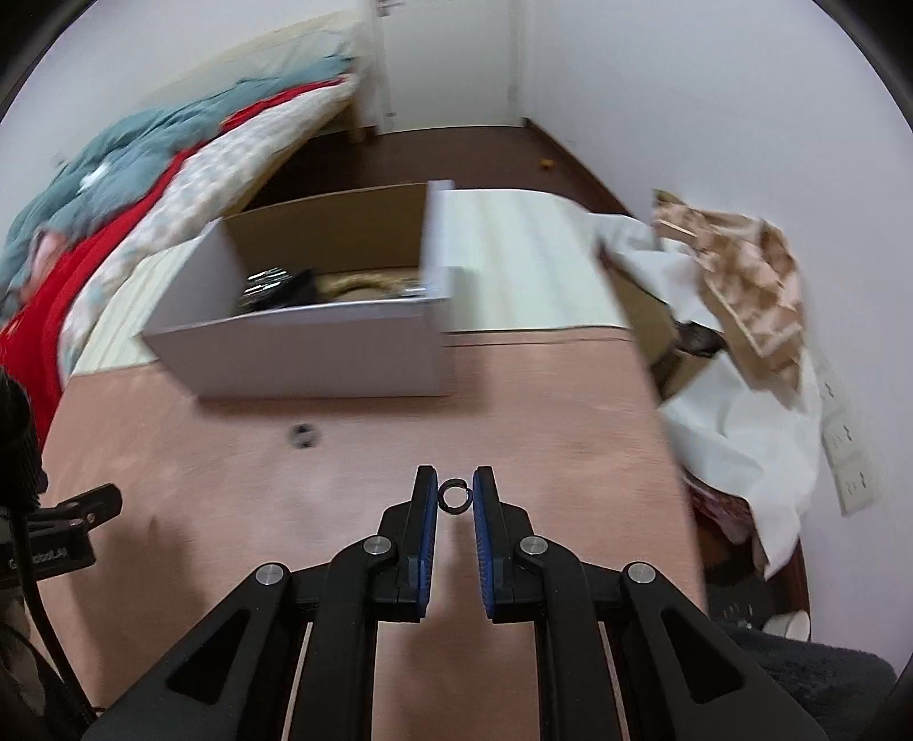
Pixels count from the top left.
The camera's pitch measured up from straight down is 36 deg.
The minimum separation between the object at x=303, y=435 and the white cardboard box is 1.5 centimeters.
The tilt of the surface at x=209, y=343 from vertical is 1 deg.
